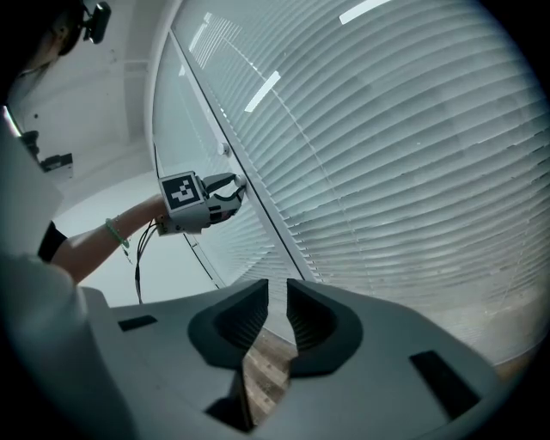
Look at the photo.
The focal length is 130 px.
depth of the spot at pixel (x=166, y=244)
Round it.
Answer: 174 centimetres
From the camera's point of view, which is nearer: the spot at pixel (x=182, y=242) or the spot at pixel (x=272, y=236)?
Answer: the spot at pixel (x=272, y=236)
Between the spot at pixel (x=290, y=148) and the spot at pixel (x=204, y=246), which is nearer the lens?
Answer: the spot at pixel (x=290, y=148)
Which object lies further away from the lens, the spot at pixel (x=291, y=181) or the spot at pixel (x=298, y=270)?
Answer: the spot at pixel (x=298, y=270)
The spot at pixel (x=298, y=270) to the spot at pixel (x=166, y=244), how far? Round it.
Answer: 235 centimetres
